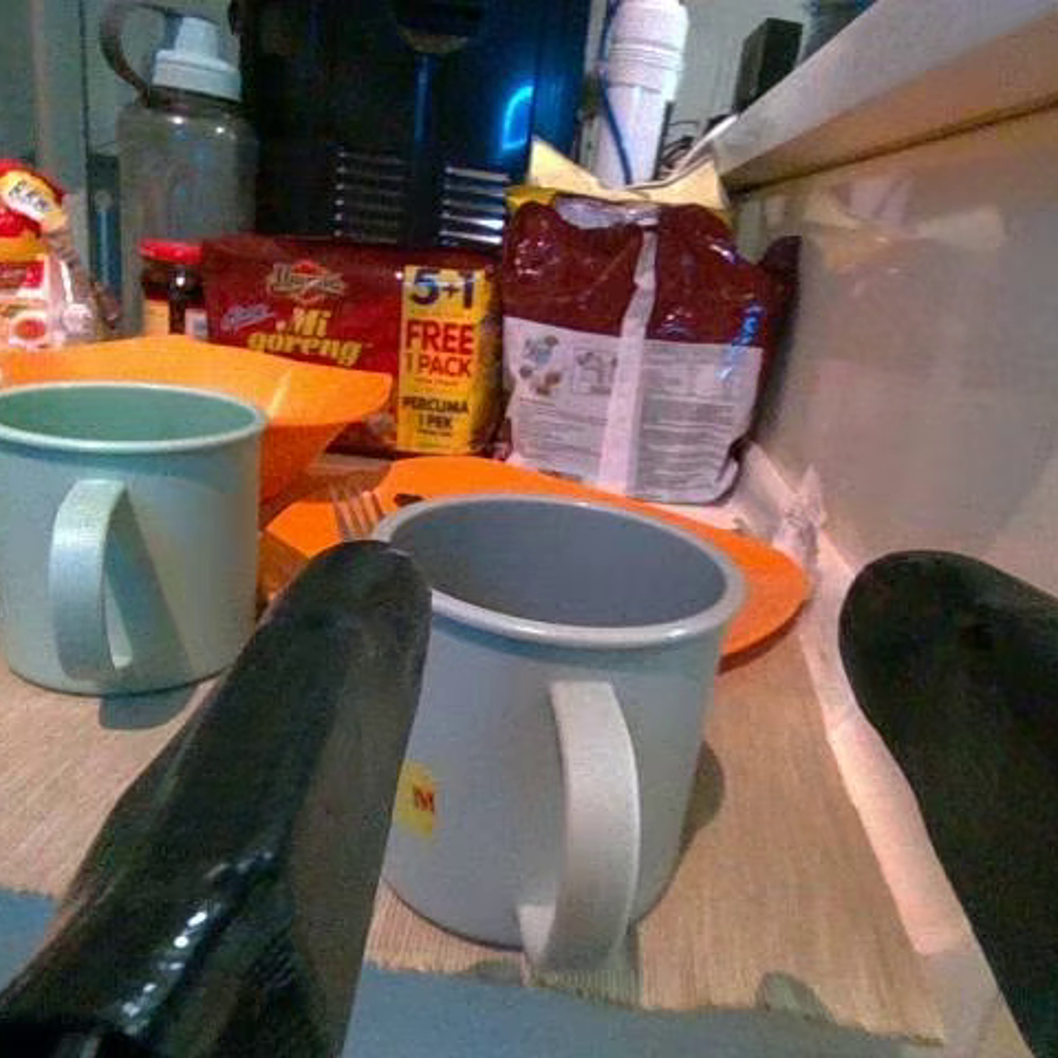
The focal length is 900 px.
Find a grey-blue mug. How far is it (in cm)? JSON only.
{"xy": [541, 739], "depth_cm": 17.0}
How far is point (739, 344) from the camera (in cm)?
48.3
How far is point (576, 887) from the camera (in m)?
0.149
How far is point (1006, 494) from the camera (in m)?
0.216
